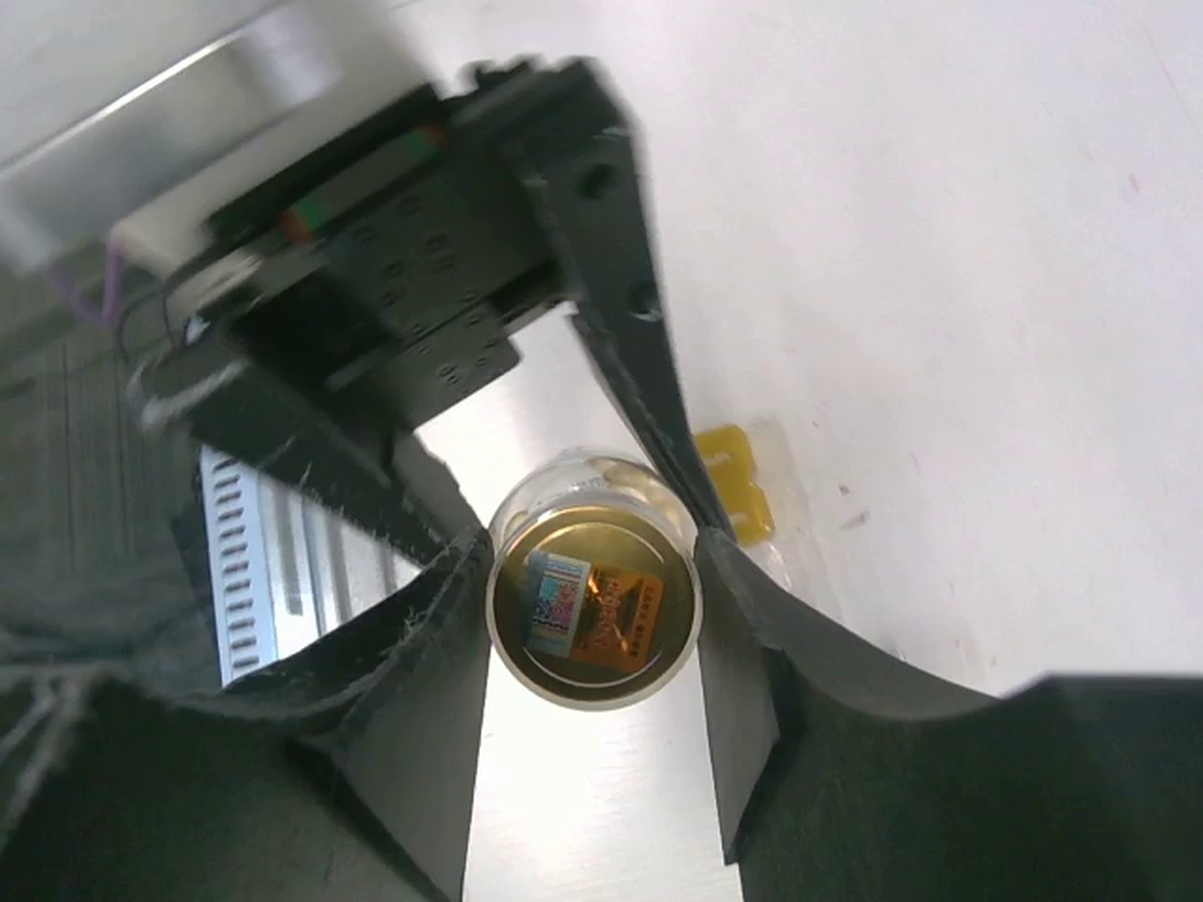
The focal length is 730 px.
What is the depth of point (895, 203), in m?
0.382
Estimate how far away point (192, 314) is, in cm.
12.9
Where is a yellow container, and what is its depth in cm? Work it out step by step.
Position in the image: (735, 482)
Edge pixels: (718, 429), (756, 543)
Span in the image = √((756 - 718)² + (543 - 429)²) = 120 px
Real span ≈ 5.8 cm
Distance = focal length · real span / span in the image = 730 · 5.8 / 120 = 35.3 cm
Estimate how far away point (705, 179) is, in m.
0.409
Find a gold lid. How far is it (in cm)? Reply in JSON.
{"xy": [594, 606], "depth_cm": 13.1}
